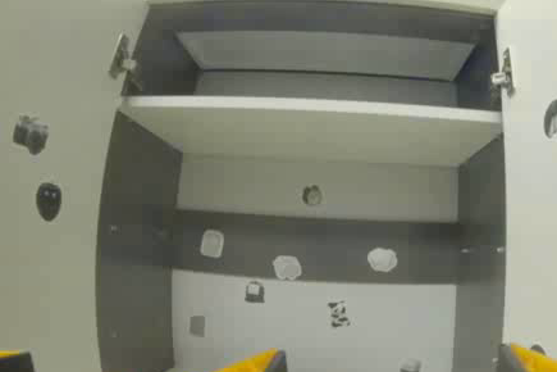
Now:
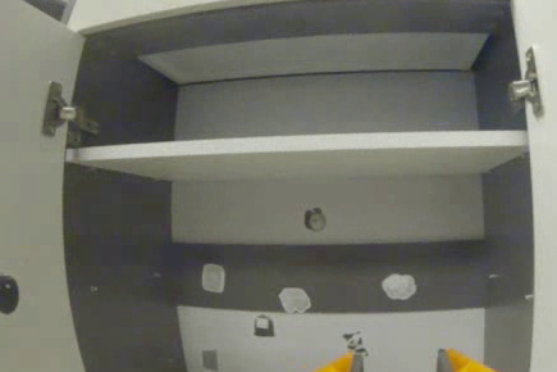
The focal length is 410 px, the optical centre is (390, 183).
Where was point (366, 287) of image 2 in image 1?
[353, 259]
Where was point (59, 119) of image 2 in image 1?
[121, 67]
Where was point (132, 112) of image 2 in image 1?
[163, 82]
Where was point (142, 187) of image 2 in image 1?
[164, 150]
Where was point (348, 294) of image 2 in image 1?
[336, 264]
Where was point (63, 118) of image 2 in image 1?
[124, 67]
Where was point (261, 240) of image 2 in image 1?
[261, 211]
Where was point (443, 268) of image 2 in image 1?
[422, 245]
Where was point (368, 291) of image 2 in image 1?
[354, 263]
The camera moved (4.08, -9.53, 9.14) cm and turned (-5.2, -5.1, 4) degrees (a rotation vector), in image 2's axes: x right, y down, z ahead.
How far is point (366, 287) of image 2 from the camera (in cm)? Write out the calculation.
Same point in image 1: (353, 259)
Lens distortion: too large to triangulate
Estimated depth ≈ 60.8 cm
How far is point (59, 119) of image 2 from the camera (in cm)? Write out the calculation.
Same point in image 1: (121, 67)
Lens distortion: too large to triangulate
Estimated depth ≈ 31.6 cm
